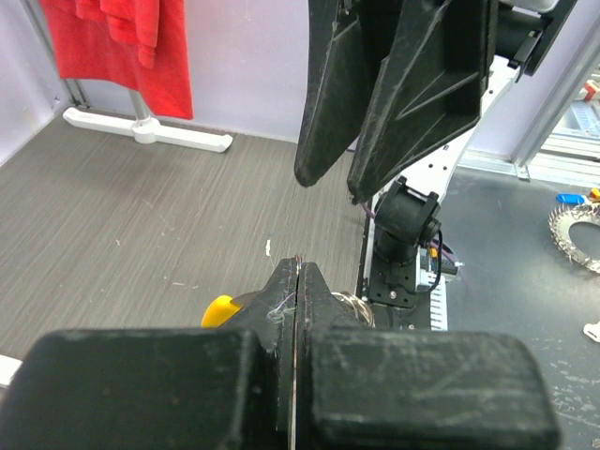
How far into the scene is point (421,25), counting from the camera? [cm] Approx. 13.6 cm.
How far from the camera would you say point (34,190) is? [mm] Approx. 659 mm.
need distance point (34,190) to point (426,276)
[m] Approx. 0.700 m.
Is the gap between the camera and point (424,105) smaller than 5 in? No.
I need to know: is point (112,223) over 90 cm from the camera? No.
